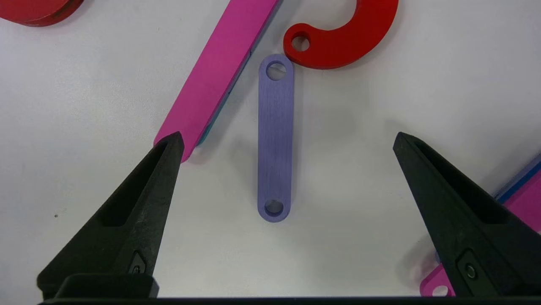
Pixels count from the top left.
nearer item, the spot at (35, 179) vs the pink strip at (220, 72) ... pink strip at (220, 72)
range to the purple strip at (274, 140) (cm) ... 14.6
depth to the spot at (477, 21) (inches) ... 5.5
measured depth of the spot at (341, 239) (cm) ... 15.3
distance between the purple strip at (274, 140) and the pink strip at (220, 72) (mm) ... 44
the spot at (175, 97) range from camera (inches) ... 5.9
